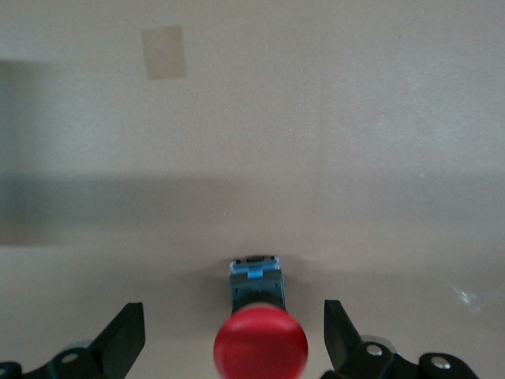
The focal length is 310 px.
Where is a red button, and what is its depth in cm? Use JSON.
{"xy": [260, 343], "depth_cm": 12.4}
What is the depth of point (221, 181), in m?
0.19
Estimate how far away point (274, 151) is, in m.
0.18
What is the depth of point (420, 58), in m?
0.18
